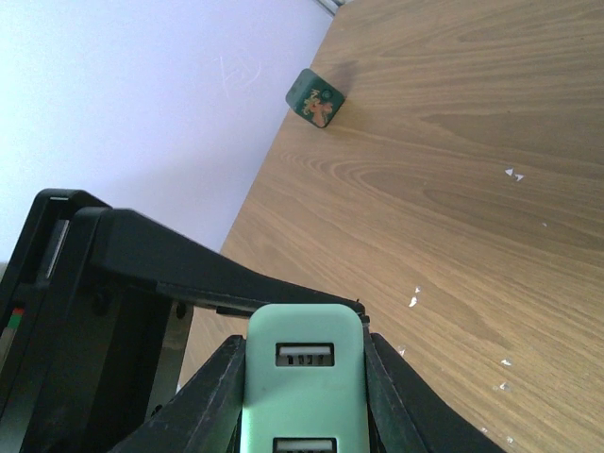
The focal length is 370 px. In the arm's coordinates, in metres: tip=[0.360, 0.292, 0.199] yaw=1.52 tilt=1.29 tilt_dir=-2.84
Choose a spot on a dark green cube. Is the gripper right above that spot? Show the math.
Dark green cube: pixel (311, 98)
Going straight down, the gripper lands at: (582, 431)
Gap right in the image ≈ -0.137 m
Gap up in the image ≈ 0.408 m
Image right, in the arm's axes = (cos(yaw), sin(yaw)) = (cos(1.52), sin(1.52)) = (0.051, 0.999)
Image up, in the arm's axes = (-sin(yaw), cos(yaw)) = (-0.999, 0.051)
Move = gap right × image right + gap up × image up = -0.137 × (0.051, 0.999) + 0.408 × (-0.999, 0.051) = (-0.415, -0.116) m
New position = tip + move = (0.360, 0.292) + (-0.415, -0.116) = (-0.055, 0.176) m
Distance to move = √((-0.415)² + (-0.116)²) = 0.431 m
Lined up (within 0.02 m)? 0.431 ≥ 0.02, so no
